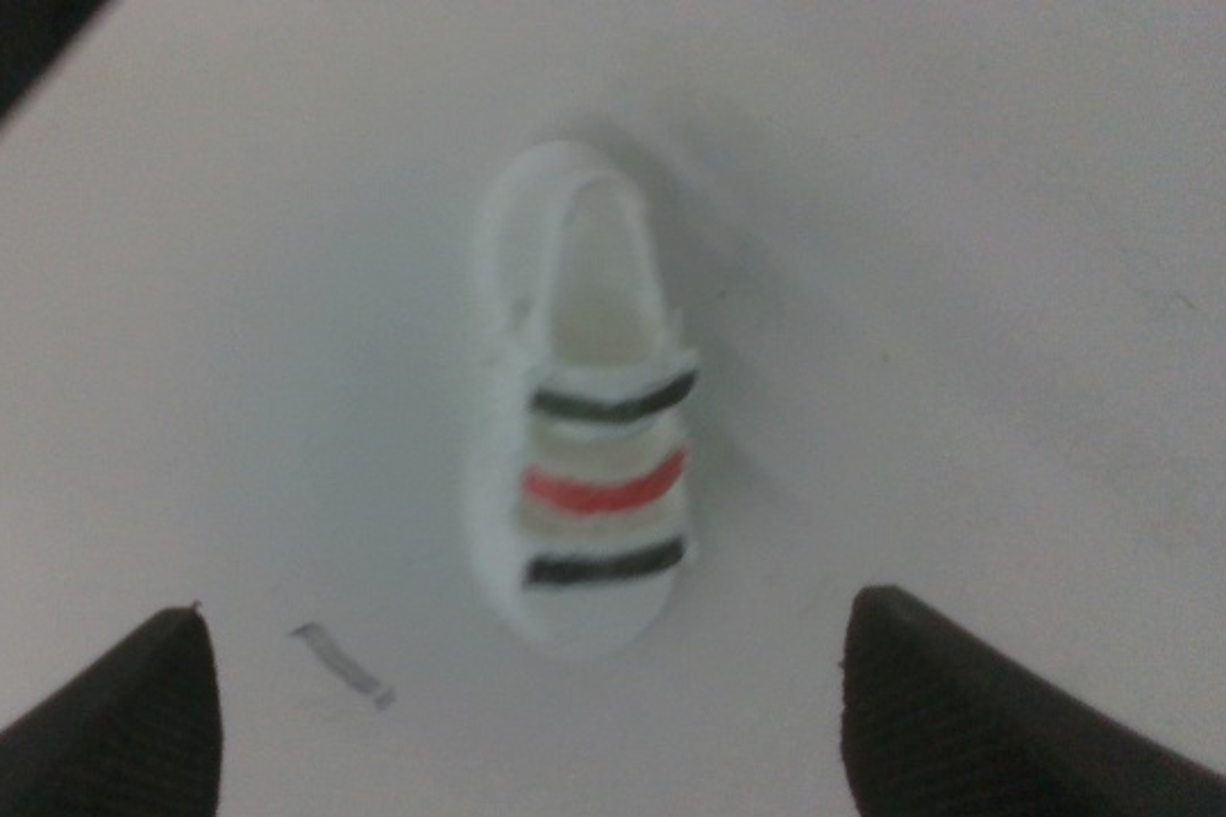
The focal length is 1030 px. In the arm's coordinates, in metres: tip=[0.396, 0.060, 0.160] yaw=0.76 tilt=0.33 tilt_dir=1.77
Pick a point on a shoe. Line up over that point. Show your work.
Shoe: at (589, 432)
Going straight down, the gripper lands at: (416, 464)
Gap right in the picture ≈ 0.035 m
Gap up in the picture ≈ 0.011 m
Picture right, in the arm's axes = (cos(yaw), sin(yaw)) = (cos(0.76), sin(0.76)) = (0.725, 0.689)
Picture up, in the arm's axes = (-sin(yaw), cos(yaw)) = (-0.689, 0.725)
Move = gap right × picture right + gap up × picture up = 0.035 × (0.725, 0.689) + 0.011 × (-0.689, 0.725) = (0.018, 0.032) m
Target = tip + move = (0.396, 0.060) + (0.018, 0.032) = (0.414, 0.092) m
Length of the move = √(0.018² + 0.032²) = 0.037 m
Lined up to begin with (within 0.02 m)? 0.037 ≥ 0.02, so no
